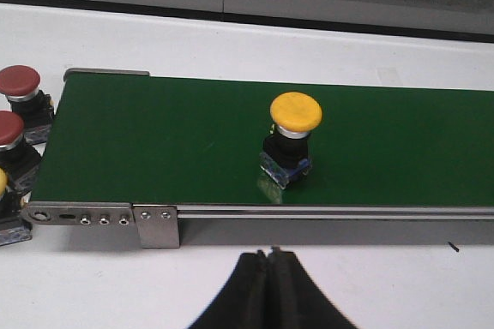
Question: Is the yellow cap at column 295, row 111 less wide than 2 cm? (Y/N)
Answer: N.

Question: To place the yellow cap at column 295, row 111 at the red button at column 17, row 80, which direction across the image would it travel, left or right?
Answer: left

